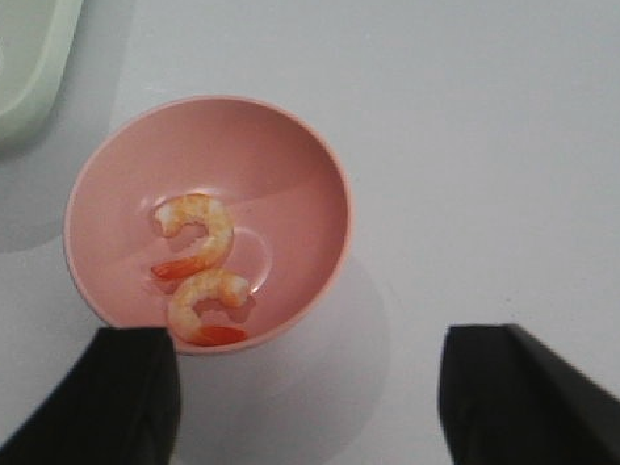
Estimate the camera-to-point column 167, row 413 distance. about 10.2 cm
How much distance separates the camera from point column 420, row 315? about 34.3 cm
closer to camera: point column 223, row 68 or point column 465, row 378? point column 465, row 378
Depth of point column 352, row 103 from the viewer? about 40.0 cm
